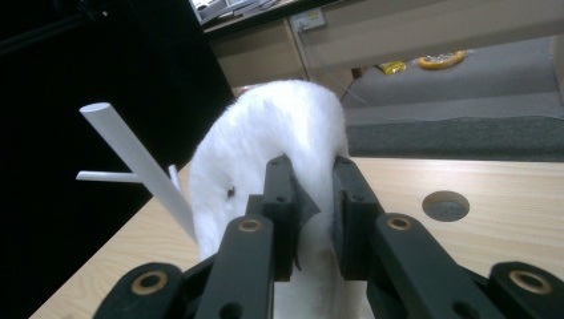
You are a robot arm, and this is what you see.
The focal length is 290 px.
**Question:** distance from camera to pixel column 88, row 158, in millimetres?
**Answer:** 1085 millimetres

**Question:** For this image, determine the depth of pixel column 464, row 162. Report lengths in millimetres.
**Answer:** 382 millimetres

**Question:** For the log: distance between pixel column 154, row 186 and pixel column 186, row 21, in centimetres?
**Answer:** 129.3 centimetres

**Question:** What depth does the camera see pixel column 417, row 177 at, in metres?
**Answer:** 0.395 metres

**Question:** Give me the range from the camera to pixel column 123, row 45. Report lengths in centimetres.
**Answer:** 125.4 centimetres

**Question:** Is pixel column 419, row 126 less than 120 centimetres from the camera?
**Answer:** No

